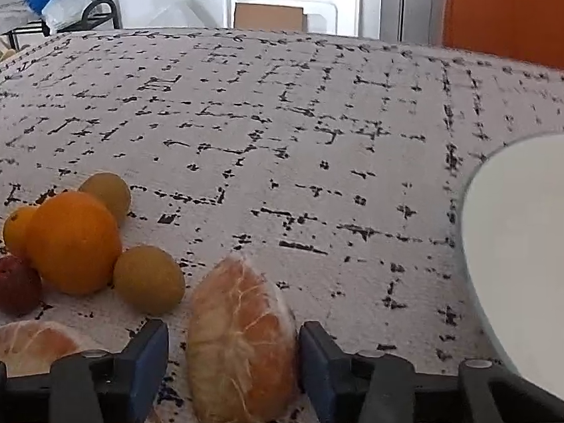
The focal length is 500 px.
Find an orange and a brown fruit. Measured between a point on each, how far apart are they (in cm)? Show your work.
Orange: at (73, 235), depth ≈ 17.6 cm
Brown fruit: at (14, 283), depth ≈ 18.2 cm
Gap across the image ≈ 3.4 cm
Depth gap = 18.2 − 17.6 = 0.6 cm
Straight-line distance = √(gap across the image² + depth gap²) = √(3.4² + 0.6²) = 3.5 cm
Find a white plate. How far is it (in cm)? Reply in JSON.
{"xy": [557, 328], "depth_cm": 15.3}
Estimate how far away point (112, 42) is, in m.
0.475
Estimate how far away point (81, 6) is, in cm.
172.3
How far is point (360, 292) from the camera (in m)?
0.185
